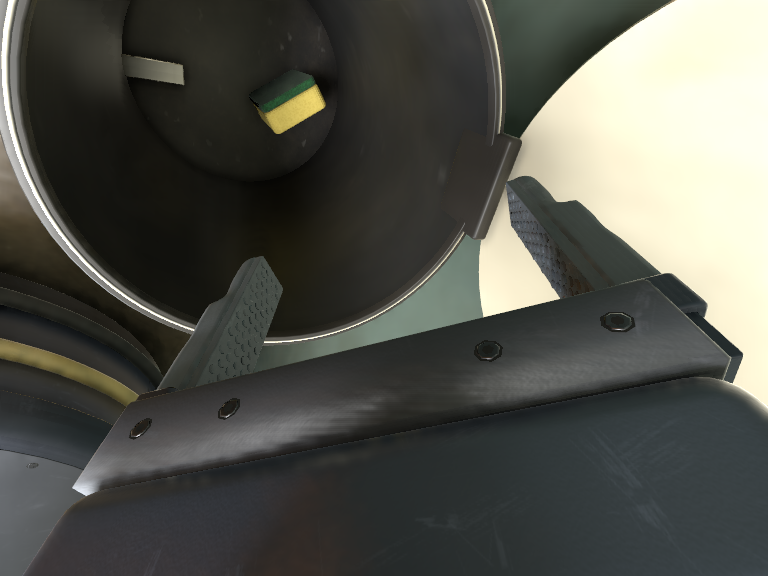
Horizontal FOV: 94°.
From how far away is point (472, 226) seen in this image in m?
0.25

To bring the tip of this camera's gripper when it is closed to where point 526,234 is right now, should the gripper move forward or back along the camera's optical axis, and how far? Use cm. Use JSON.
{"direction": "back", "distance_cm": 2.6}

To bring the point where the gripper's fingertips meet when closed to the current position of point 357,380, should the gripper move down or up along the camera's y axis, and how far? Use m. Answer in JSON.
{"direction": "down", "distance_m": 0.038}

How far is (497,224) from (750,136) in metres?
0.13

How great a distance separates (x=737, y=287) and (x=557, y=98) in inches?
5.03

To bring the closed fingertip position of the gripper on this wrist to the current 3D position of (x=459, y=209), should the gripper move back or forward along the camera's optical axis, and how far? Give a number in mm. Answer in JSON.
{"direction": "forward", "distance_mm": 109}

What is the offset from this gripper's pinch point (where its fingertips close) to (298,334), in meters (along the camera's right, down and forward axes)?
(-0.061, 0.054, 0.101)

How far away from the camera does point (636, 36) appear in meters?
0.16

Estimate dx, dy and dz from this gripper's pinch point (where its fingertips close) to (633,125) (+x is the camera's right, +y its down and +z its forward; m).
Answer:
(0.118, -0.056, 0.014)

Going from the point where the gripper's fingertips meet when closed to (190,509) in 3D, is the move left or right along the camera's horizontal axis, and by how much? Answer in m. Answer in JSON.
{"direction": "left", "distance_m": 0.029}

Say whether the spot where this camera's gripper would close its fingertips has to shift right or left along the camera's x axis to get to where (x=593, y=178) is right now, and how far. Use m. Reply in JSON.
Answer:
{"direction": "right", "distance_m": 0.110}

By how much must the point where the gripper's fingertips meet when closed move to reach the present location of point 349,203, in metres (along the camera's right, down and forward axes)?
(-0.037, -0.071, 0.231)

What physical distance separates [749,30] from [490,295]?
0.17 metres

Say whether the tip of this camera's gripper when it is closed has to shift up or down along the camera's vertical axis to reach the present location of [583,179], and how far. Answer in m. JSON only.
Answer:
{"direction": "up", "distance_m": 0.038}

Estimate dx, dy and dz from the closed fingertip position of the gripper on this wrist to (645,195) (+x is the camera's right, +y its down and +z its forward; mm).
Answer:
(123, -23, 13)

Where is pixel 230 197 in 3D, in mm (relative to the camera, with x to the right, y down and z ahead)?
(-183, -108, 426)

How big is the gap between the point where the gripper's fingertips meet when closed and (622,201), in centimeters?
12.2

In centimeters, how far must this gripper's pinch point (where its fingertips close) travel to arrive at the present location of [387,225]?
17.8

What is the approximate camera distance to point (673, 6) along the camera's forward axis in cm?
15.1

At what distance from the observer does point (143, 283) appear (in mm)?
205
